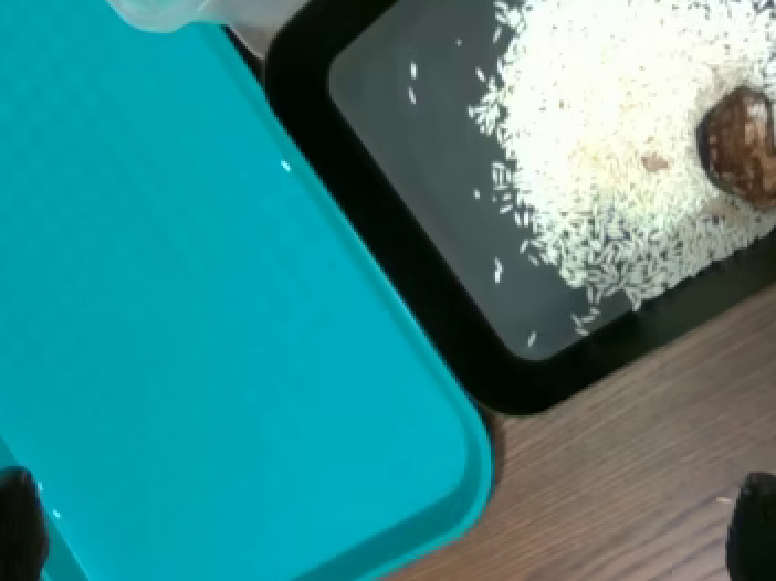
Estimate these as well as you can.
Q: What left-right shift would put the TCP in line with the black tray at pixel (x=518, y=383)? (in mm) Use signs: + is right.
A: 57
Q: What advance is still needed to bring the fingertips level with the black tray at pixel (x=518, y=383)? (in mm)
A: 187
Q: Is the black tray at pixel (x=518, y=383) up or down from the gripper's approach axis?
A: down
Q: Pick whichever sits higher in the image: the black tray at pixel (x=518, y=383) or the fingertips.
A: the black tray at pixel (x=518, y=383)
